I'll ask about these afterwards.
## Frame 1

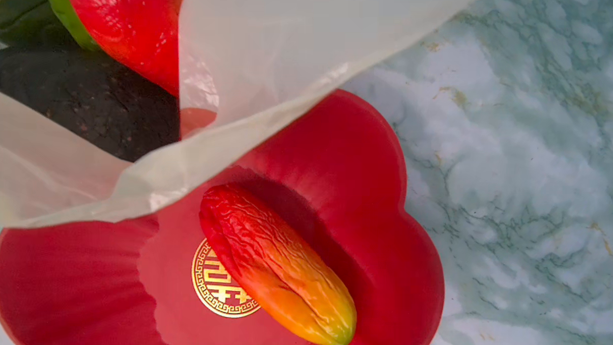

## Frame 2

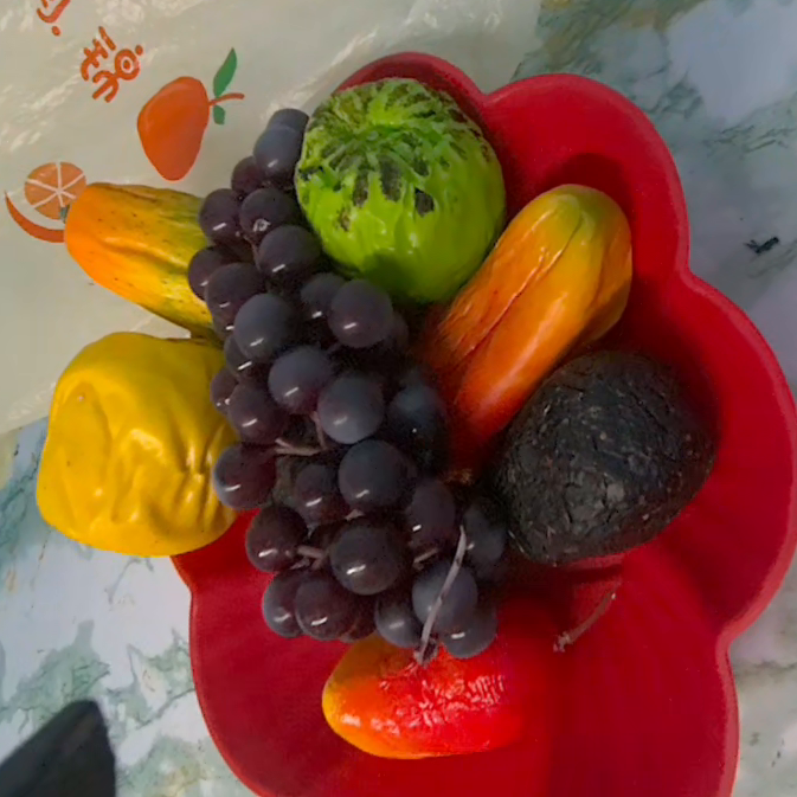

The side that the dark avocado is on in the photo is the right.
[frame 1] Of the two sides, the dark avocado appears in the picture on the left.
